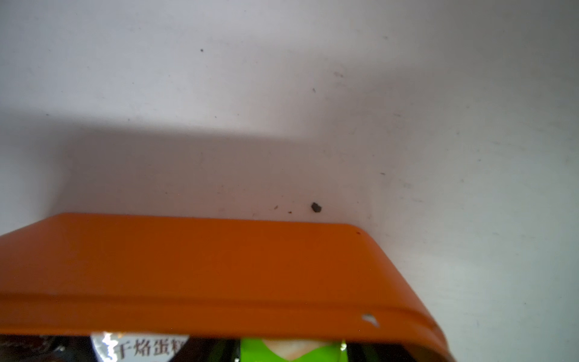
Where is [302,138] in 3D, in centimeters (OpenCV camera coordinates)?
(0.6, -1.8, 9.5)

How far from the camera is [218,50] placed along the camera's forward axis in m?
0.085

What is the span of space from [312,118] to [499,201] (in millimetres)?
106

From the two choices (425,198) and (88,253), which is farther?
(425,198)

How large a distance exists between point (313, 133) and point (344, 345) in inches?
3.29

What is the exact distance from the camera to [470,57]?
90 mm

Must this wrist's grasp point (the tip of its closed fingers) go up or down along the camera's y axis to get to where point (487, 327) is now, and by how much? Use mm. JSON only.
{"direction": "down", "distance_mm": 35}

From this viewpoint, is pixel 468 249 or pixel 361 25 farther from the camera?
pixel 468 249

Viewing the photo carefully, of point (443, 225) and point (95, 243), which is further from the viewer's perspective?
point (443, 225)

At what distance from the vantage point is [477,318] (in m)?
0.124

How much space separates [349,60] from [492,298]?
0.499 ft

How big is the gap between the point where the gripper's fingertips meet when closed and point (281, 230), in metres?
0.028

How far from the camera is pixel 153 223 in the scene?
0.096m

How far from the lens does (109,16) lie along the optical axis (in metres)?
0.081

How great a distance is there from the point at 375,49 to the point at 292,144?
0.052 m

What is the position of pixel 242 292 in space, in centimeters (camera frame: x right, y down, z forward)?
(-1.4, 3.2, 6.2)

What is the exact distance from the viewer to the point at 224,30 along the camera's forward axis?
0.084 m

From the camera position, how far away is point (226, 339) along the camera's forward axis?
0.245 feet

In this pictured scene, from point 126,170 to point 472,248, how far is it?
0.183 m

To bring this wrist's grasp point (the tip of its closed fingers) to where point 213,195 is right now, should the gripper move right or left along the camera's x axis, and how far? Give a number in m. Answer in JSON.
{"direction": "left", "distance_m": 0.038}

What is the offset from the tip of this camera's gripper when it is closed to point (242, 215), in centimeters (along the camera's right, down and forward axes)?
(-2.4, -3.4, 0.9)

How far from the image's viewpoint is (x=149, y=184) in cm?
9.8

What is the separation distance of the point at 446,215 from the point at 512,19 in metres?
0.086

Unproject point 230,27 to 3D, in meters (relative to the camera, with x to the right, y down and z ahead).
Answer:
(-0.024, -0.058, 0.083)

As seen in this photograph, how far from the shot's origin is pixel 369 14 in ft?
0.279
